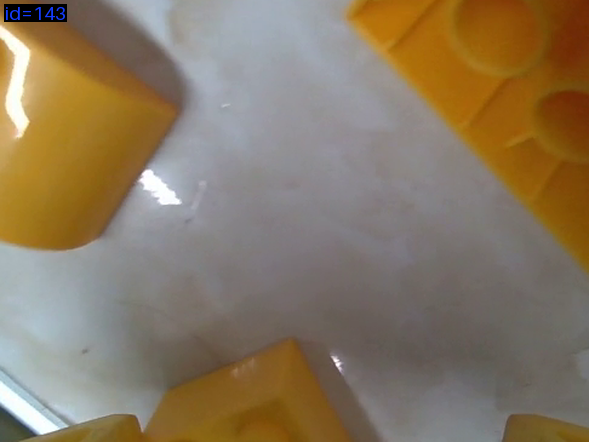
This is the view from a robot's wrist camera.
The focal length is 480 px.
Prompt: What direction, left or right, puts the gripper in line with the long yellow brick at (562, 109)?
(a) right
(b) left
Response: a

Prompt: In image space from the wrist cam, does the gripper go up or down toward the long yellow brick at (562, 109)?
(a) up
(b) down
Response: a

